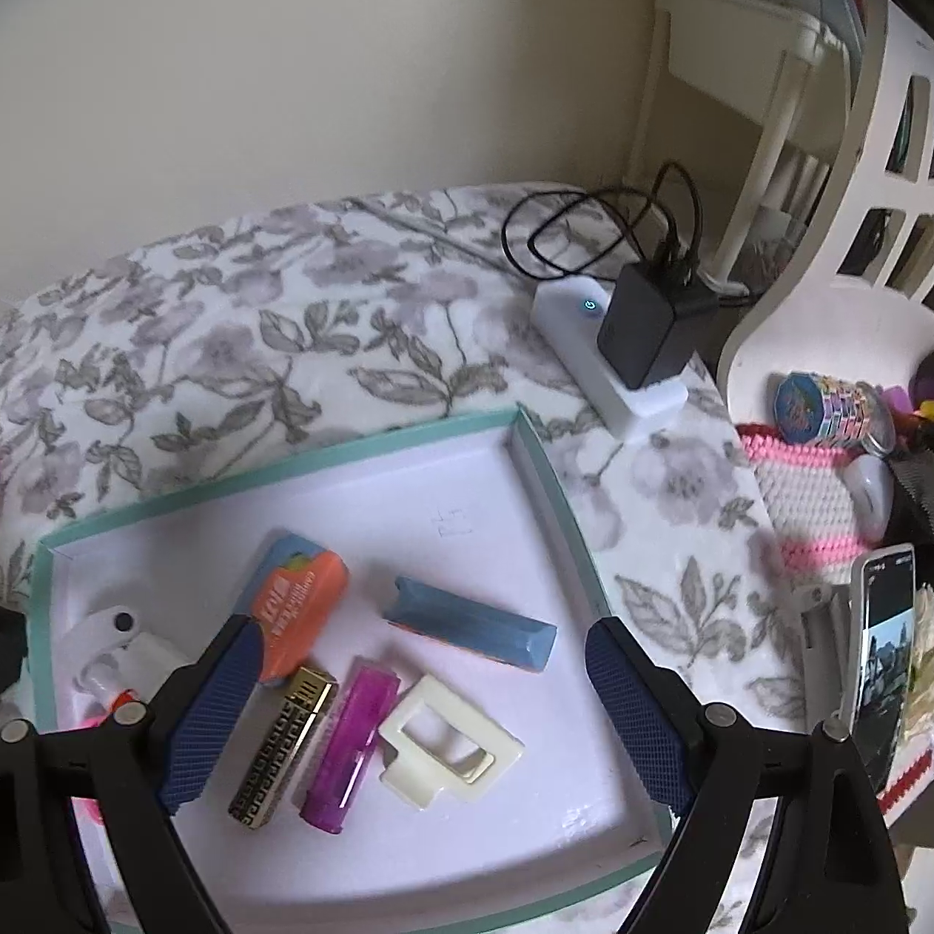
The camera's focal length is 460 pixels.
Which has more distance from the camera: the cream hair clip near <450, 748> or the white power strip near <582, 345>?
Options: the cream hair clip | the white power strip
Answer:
the white power strip
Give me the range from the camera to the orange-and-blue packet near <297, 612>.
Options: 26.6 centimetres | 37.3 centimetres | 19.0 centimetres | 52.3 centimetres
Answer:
19.0 centimetres
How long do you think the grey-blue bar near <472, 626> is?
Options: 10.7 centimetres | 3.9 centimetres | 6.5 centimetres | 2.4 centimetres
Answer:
6.5 centimetres
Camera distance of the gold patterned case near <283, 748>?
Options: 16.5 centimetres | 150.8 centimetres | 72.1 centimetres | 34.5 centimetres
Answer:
16.5 centimetres
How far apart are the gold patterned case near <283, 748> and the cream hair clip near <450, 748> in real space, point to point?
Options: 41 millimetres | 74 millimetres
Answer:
74 millimetres
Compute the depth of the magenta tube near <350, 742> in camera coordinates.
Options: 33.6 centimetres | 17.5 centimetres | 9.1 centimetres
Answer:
17.5 centimetres
